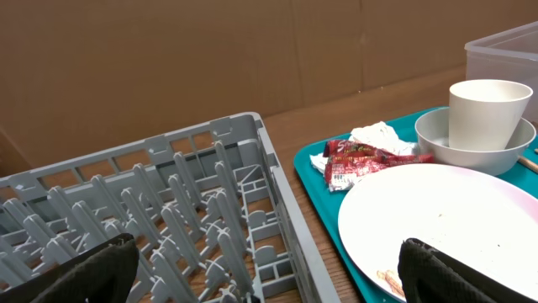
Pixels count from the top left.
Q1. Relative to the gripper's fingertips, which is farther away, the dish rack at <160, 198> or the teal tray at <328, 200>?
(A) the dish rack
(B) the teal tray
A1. (A) the dish rack

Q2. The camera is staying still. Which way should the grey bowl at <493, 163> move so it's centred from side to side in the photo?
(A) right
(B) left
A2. (B) left

